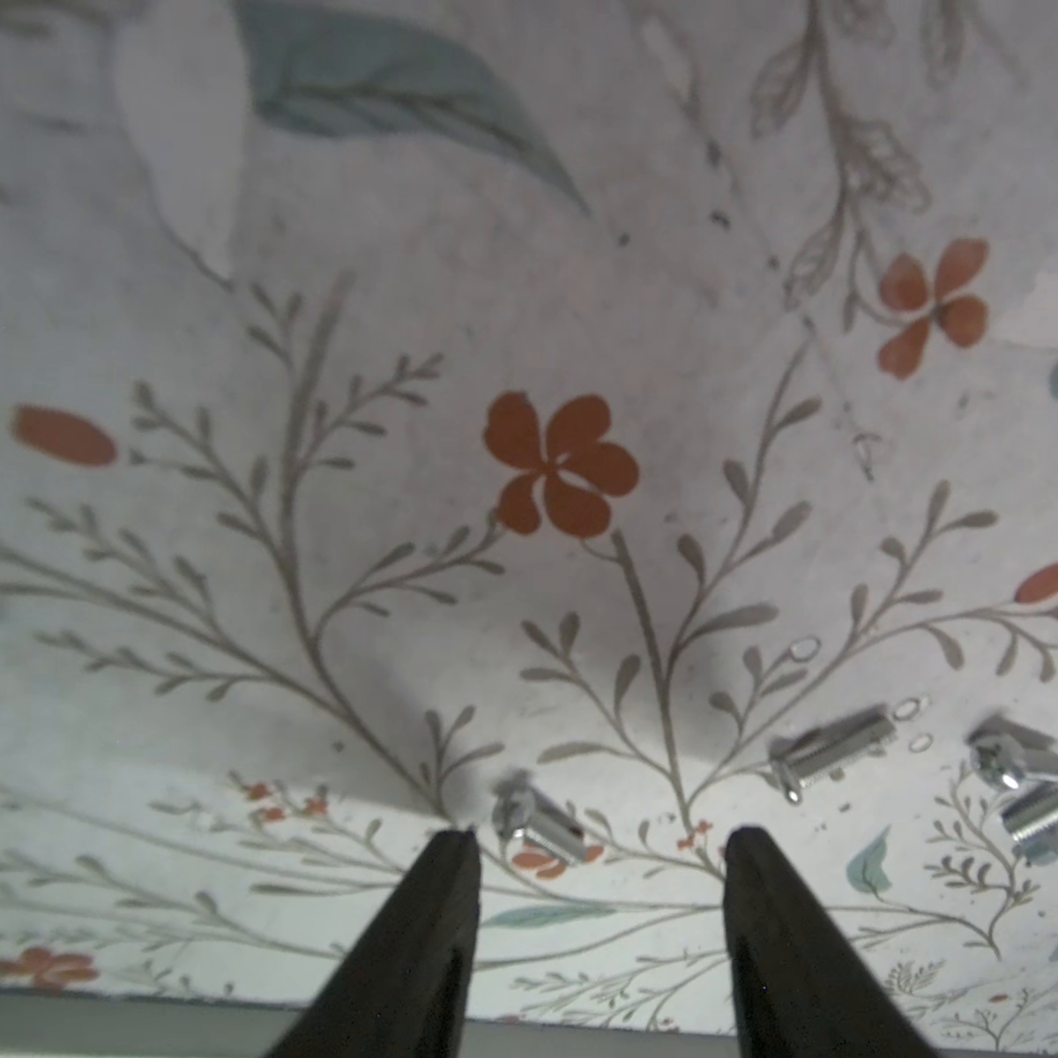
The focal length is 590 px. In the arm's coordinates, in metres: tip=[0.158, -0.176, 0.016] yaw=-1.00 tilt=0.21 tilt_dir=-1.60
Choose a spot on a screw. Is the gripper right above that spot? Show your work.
Screw: pixel (1054, 802)
Where the gripper would land: (608, 803)
Offset right in the picture ~ 0.097 m
Offset up in the picture ~ -0.022 m
Picture right, in the arm's axes = (cos(yaw), sin(yaw)) = (cos(-1.00), sin(-1.00)) = (0.540, -0.841)
Picture up, in the arm's axes = (-sin(yaw), cos(yaw)) = (0.841, 0.540)
Move = offset right * picture right + offset up * picture up = 0.097 * (0.540, -0.841) + (-0.022) * (0.841, 0.540) = (0.034, -0.093) m
Goal = tip + move = (0.158, -0.176) + (0.034, -0.093) = (0.192, -0.269) m
Distance to move = sqrt(0.034**2 + (-0.093)**2) = 0.099 m
Lined up (within 0.02 m)? 0.099 >= 0.02, so no
